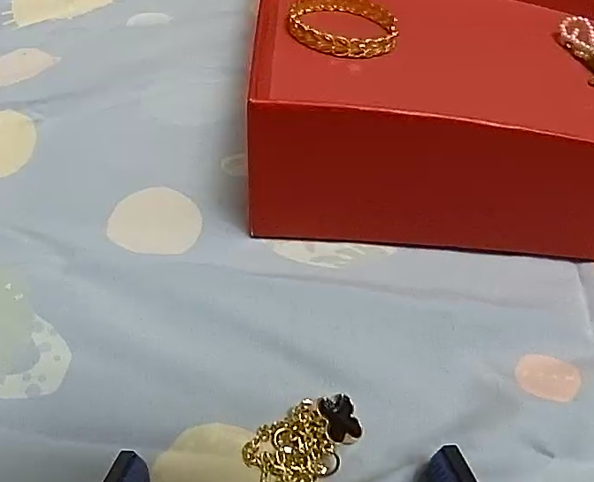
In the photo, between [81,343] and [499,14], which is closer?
[81,343]

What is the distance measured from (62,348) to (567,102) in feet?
0.813

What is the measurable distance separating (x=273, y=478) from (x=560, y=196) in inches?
4.42

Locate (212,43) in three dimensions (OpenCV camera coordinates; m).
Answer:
(-0.039, -0.095, 0.247)

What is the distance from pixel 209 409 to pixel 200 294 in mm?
35

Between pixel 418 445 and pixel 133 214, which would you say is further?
pixel 133 214

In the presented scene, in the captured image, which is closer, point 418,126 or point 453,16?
point 418,126

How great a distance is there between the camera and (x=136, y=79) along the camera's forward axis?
22.3 centimetres

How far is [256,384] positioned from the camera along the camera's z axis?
134mm

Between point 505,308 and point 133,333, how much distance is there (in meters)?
0.108

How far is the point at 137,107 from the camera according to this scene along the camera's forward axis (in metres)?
0.209

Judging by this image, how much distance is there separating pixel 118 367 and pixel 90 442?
22mm

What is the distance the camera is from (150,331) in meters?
0.142

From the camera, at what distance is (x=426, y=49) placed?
263 mm

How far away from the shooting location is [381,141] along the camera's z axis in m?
0.139

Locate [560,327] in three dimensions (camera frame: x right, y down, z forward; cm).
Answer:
(8.1, 2.4, 15.4)

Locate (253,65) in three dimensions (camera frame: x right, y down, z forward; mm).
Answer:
(-12, -50, 150)

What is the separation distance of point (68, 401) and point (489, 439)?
0.354 ft

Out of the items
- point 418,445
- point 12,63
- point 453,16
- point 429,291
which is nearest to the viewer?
point 418,445

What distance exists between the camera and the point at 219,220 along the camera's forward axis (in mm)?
171

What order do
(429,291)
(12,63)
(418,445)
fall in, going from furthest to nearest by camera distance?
(12,63)
(429,291)
(418,445)

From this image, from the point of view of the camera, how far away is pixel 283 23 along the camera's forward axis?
0.266m

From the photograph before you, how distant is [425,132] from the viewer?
0.135 m
